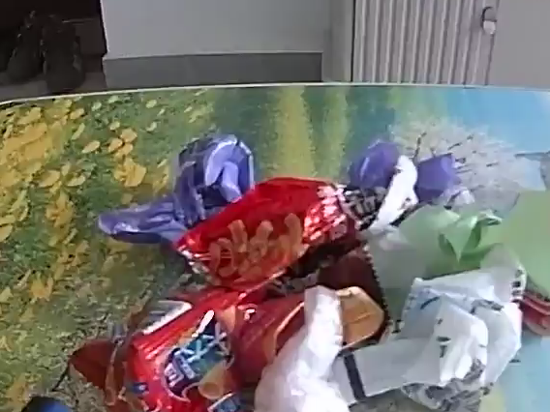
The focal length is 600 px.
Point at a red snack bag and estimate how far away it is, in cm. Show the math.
Pixel: (256, 238)
Edge pixels: (193, 263), (350, 195)
Size in the image = √((350 - 193)² + (263 - 195)²) = 171 px
Actual size ≈ 7.5 cm
Distance = focal length × actual size / size in the image = 600 × 7.5 / 171 = 26.3 cm
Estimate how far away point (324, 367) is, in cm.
20.6
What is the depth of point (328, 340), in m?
0.208
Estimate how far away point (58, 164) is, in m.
0.389
